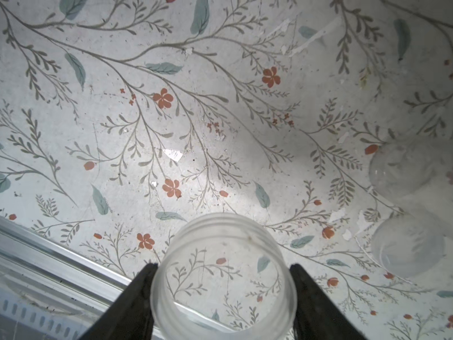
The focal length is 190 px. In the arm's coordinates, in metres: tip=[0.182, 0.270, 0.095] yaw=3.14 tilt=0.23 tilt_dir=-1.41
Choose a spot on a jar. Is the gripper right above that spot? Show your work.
Jar: pixel (223, 291)
Spot straight below the gripper: (230, 201)
Gap right in the image ~ -0.006 m
Gap up in the image ~ -0.099 m
Image right, in the arm's axes = (cos(yaw), sin(yaw)) = (cos(3.14), sin(3.14)) = (-1.000, 0.002)
Image up, in the arm's axes = (-sin(yaw), cos(yaw)) = (-0.002, -1.000)
Move = gap right * image right + gap up * image up = -0.006 * (-1.000, 0.002) + (-0.099) * (-0.002, -1.000) = (0.006, 0.099) m
Goal = tip + move = (0.182, 0.270) + (0.006, 0.099) = (0.188, 0.369) m
Length of the move = sqrt(0.006**2 + 0.099**2) = 0.099 m
Lined up (within 0.02 m)? 0.099 >= 0.02, so no
